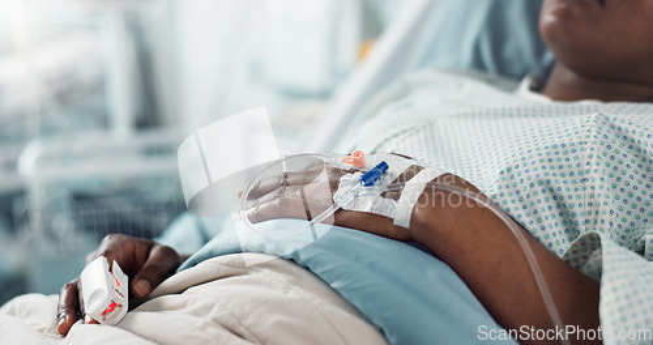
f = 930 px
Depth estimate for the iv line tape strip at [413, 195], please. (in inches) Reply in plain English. The estimated depth of the iv line tape strip at [413, 195] from the camera is 32.3in.
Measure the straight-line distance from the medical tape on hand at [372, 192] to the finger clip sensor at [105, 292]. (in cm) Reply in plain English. The distance from the medical tape on hand at [372, 192] to the finger clip sensor at [105, 292] is 24.8cm.
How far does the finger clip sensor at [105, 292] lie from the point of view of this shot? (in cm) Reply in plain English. In this image, the depth of the finger clip sensor at [105, 292] is roughly 79.2cm.
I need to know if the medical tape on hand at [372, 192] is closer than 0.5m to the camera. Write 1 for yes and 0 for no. 0
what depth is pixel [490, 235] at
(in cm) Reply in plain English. Seen from the camera, pixel [490, 235] lies at a depth of 81.8cm.
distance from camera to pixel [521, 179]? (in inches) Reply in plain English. Looking through the camera, pixel [521, 179] is about 35.7in away.
